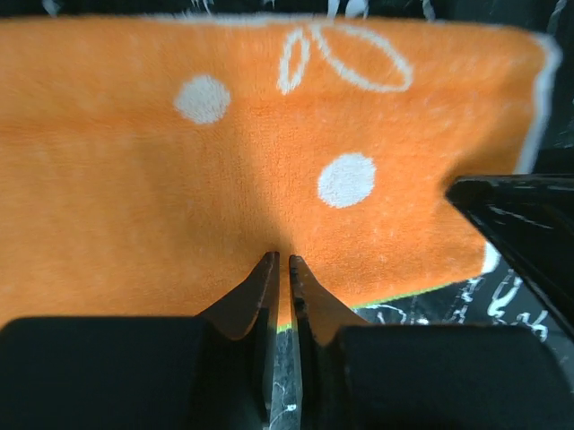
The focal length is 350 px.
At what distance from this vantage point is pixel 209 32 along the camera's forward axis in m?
0.109

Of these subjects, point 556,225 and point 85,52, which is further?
point 556,225

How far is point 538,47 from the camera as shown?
0.142 metres

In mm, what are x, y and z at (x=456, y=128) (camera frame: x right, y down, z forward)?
(71, -38, 147)

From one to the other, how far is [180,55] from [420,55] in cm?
8.7

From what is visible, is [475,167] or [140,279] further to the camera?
[475,167]

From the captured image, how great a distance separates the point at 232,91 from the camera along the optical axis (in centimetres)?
11.7

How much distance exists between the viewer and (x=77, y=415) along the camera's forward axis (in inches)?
1.16

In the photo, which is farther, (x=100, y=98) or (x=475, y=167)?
(x=475, y=167)

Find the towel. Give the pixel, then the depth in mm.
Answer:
(269,161), 130 mm

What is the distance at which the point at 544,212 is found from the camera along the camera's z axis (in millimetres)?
127

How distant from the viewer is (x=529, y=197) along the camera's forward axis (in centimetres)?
13.0

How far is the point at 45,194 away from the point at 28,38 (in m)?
0.045

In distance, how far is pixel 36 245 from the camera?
0.114m

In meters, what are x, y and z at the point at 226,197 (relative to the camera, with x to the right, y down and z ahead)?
(-0.023, -0.008, 0.130)

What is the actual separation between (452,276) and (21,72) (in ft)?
0.627

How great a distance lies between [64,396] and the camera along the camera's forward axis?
3.0 centimetres
